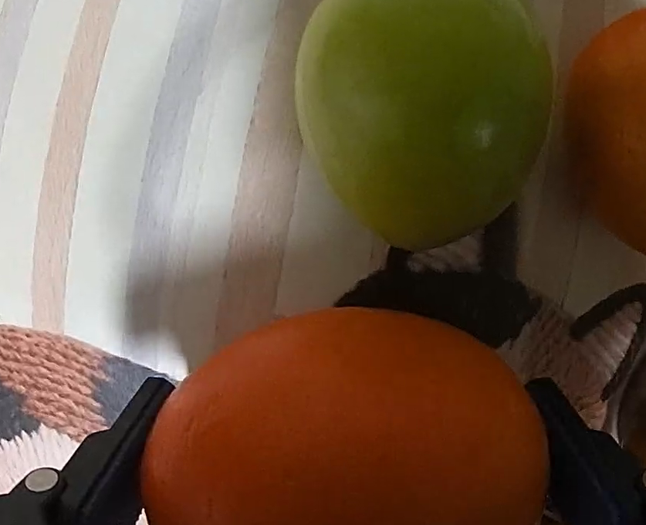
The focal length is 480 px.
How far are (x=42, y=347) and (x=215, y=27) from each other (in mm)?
87

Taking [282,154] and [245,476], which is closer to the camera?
[245,476]

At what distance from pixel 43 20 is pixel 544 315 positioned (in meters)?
0.14

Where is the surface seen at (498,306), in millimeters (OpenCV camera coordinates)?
(40, 10, 103)

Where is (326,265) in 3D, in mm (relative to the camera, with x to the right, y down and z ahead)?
(1, 1, 97)

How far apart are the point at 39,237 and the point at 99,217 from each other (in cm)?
1.9

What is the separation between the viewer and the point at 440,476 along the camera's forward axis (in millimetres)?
66

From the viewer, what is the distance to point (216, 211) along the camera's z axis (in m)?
0.10

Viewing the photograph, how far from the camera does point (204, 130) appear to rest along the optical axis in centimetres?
9.5

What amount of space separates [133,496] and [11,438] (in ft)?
0.18

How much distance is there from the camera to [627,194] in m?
0.08

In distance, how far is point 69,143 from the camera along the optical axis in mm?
97

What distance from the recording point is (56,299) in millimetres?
101

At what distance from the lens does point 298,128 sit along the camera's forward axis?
9.4cm

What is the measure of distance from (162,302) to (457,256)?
0.215 feet

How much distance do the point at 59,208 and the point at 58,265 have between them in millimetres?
13

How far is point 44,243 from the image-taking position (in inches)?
3.92

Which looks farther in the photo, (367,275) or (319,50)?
(367,275)

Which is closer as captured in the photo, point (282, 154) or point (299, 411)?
point (299, 411)

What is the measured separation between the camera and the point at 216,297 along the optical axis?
0.325 ft

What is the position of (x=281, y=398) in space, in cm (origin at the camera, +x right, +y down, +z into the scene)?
(-0.7, 2.2, 7.3)
